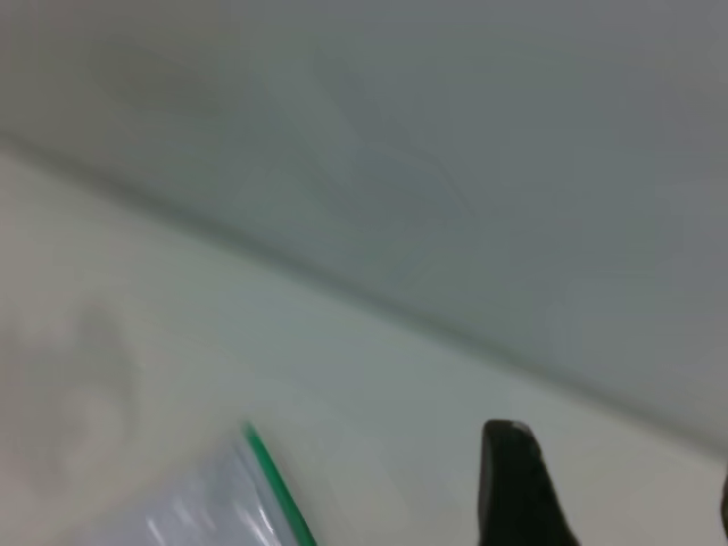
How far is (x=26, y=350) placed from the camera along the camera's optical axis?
0.56 m

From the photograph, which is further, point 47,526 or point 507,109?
point 47,526

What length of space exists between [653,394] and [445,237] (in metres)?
0.19

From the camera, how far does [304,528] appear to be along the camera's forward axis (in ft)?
1.54

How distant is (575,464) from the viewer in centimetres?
50.0

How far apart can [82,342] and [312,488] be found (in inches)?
9.05

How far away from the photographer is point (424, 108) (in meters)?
0.42

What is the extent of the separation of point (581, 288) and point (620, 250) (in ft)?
0.15

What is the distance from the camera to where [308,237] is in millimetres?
579

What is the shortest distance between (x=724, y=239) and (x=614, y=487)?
0.647 ft

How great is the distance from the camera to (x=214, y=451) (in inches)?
19.88

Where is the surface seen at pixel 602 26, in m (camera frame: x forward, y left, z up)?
(0.334, -0.117, 0.121)

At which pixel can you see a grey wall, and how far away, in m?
(455, 149), 0.433 m

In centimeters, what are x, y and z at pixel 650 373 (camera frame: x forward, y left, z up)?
(49.8, -20.9, -6.8)

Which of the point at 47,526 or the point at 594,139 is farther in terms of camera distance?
the point at 47,526

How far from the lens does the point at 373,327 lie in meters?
0.58

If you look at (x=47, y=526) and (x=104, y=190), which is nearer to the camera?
(x=47, y=526)

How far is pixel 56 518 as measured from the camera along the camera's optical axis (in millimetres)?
475
